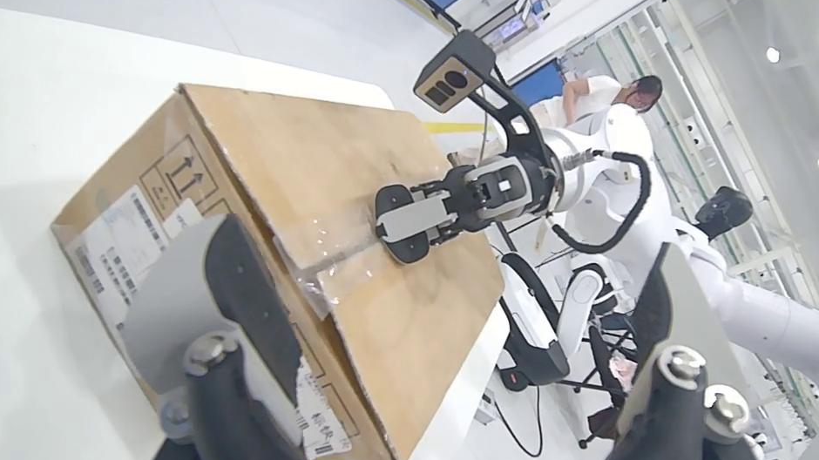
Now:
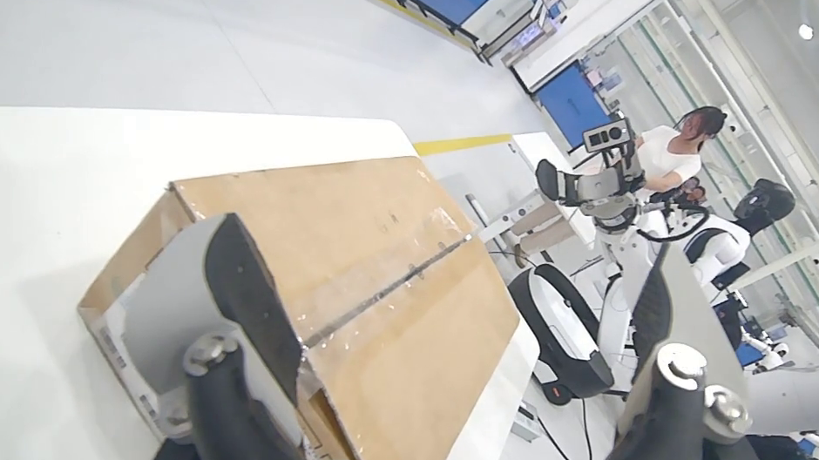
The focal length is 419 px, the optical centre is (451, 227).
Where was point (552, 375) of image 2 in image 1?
[511, 361]
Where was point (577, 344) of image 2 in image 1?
[537, 332]
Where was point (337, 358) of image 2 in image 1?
[346, 285]
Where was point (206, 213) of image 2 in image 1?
[217, 123]
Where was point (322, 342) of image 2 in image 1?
[329, 269]
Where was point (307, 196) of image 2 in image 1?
[314, 129]
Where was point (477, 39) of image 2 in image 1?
[460, 26]
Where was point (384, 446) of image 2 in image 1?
[386, 381]
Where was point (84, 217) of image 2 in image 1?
[61, 132]
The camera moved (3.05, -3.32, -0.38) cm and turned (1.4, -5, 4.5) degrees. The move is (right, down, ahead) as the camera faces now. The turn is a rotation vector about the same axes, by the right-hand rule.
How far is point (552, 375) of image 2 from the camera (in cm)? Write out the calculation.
Match in image 1: (511, 361)
Lens distortion: small
Without the rotation = (511, 361) rotated by (-1.4, 5, -4.5) degrees = (561, 368)
Shift in x = 561 - 552 = 9 px, too small to triangulate
Depth by eye ≈ 211.6 cm
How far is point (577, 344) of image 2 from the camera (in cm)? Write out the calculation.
Match in image 1: (537, 332)
Lens distortion: small
Without the rotation = (537, 332) rotated by (-1.4, 5, -4.5) degrees = (585, 337)
Shift in x = 585 - 577 = 8 px, too small to triangulate
Depth by eye ≈ 203.6 cm
